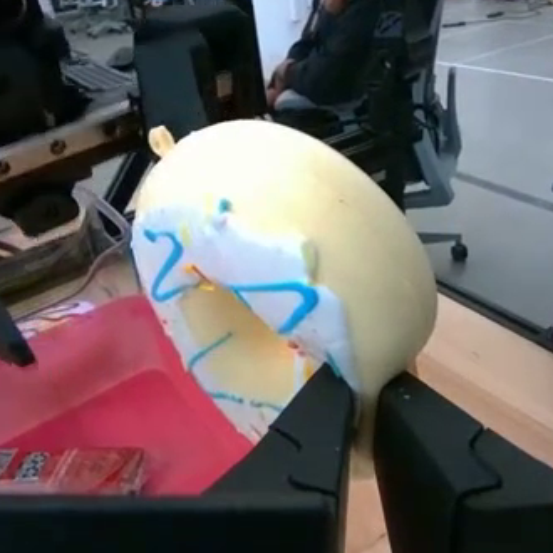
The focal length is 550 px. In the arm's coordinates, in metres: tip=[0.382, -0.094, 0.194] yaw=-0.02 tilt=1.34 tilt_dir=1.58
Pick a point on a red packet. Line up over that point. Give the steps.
Red packet: pixel (22, 471)
Going straight down, the gripper lands at: (361, 379)
Gap right in the picture ≈ -0.210 m
Gap up in the picture ≈ 0.134 m, ignoring height (the point only appears below the landing spot because of the viewpoint)
Picture right, in the arm's axes = (cos(yaw), sin(yaw)) = (cos(-0.02), sin(-0.02)) = (1.000, -0.020)
Picture up, in the arm's axes = (-sin(yaw), cos(yaw)) = (0.020, 1.000)
Move = gap right × picture right + gap up × picture up = -0.210 × (1.000, -0.020) + 0.134 × (0.020, 1.000) = (-0.207, 0.138) m
Target = tip + move = (0.382, -0.094) + (-0.207, 0.138) = (0.175, 0.044) m
Length of the move = √((-0.207)² + 0.138²) = 0.249 m
Lined up to begin with (within 0.02 m)? 0.249 ≥ 0.02, so no
